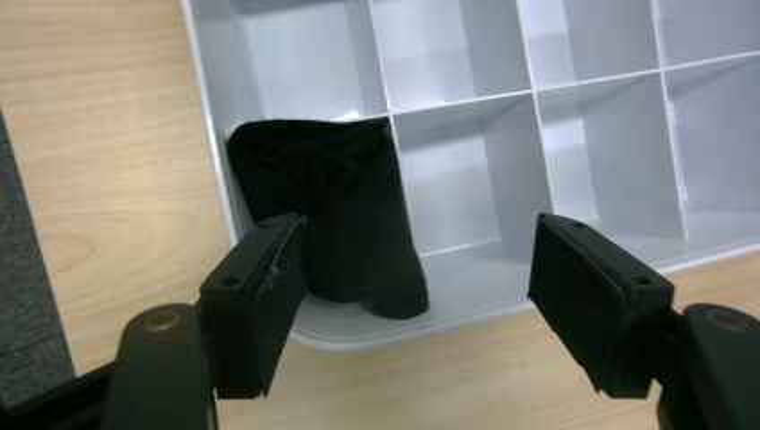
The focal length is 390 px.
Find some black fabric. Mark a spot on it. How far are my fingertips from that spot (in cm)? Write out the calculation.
Where the fingertips would meet: pixel (413, 241), depth ≈ 11.4 cm
Black fabric: pixel (314, 167), depth ≈ 13.2 cm
Ahead = object depth - fingertip depth = 13.2 - 11.4 = 1.8 cm
Right of the fingertips ≈ -3.2 cm
Down from the fingertips ≈ -2.4 cm
Distance = sqrt(ahead^2 + right^2 + down^2) = sqrt(1.8^2 + (-3.2)^2 + (-2.4)^2) = 4.4 cm
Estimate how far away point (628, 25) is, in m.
0.179
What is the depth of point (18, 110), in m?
0.178
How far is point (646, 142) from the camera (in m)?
0.183
